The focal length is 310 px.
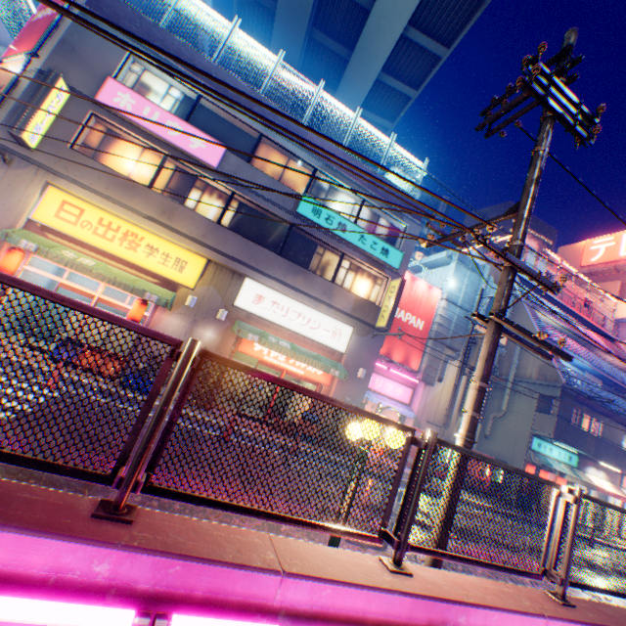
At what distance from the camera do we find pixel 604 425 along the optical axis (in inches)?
839

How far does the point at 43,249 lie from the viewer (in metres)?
9.86

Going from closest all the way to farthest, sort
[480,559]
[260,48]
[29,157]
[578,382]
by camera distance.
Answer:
[480,559] < [29,157] < [260,48] < [578,382]

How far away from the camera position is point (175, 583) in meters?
2.00

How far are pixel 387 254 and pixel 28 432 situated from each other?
552 inches

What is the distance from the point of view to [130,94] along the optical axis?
11562 millimetres

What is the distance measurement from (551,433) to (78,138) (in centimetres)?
2593

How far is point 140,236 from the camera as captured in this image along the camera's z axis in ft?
38.2

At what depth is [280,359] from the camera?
13.4m

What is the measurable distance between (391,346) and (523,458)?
10.3 metres

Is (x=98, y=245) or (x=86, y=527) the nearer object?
(x=86, y=527)

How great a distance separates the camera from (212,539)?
7.59 ft

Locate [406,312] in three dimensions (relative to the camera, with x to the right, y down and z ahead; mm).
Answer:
(5241, -27, 17562)

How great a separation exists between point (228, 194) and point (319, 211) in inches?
158

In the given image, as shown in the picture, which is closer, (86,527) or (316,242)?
(86,527)

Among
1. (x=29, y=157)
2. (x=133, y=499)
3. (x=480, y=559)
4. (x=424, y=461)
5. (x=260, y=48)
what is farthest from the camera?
(x=260, y=48)

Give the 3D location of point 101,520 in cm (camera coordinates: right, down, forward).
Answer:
(-139, 136, 205)

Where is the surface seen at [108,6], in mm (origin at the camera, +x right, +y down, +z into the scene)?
(-7580, -11343, 11578)

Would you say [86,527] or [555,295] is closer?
[86,527]

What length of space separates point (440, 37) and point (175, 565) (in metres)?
27.3

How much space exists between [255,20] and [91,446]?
95.0 ft

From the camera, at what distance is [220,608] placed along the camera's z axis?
6.85ft

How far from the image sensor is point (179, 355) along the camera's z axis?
2383 millimetres
